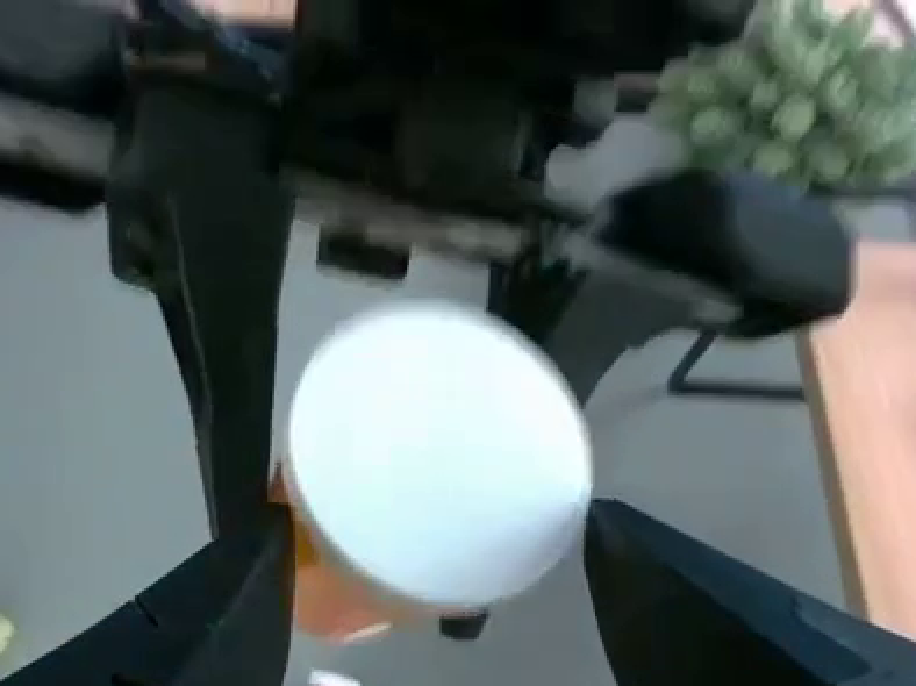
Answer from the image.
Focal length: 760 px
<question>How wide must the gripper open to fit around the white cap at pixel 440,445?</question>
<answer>0.045 meters</answer>
